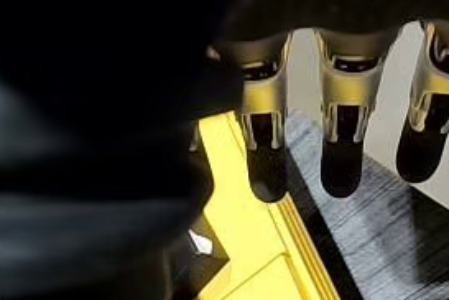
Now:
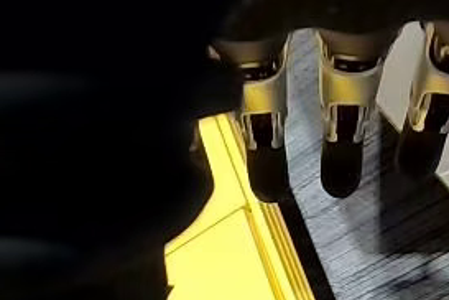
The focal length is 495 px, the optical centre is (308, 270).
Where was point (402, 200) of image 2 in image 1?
[435, 230]
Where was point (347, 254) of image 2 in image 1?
[387, 286]
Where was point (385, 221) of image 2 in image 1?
[422, 251]
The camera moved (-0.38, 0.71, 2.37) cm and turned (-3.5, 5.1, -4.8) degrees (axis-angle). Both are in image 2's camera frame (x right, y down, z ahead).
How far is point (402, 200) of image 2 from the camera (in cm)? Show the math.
In image 1: (435, 230)
Lens distortion: small
Without the rotation = (435, 230) rotated by (3.5, -5.1, 4.8) degrees = (394, 209)
Shift in y = 209 - 200 = 9 px, too small to triangulate
Depth by eye ≈ 55.2 cm
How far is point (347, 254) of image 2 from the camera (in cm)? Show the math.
In image 1: (387, 286)
Lens distortion: small
Without the rotation = (387, 286) rotated by (3.5, -5.1, 4.8) degrees = (342, 260)
Shift in y = 260 - 254 = 6 px, too small to triangulate
Depth by eye ≈ 58.3 cm
